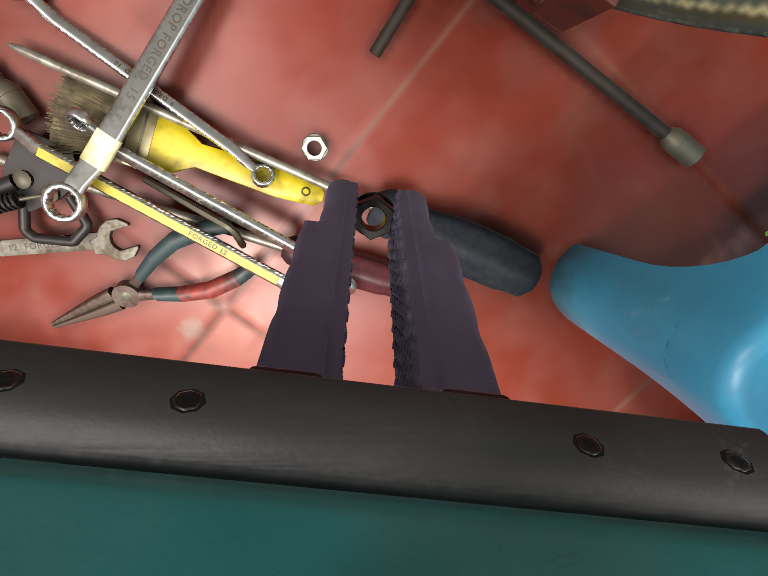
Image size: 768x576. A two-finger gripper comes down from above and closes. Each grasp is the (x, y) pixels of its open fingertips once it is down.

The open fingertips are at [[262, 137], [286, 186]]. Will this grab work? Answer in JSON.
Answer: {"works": false, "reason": "misses"}

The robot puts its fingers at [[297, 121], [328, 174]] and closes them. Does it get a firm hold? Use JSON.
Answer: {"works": true}

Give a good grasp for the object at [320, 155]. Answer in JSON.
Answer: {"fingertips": [[295, 125], [335, 168]]}

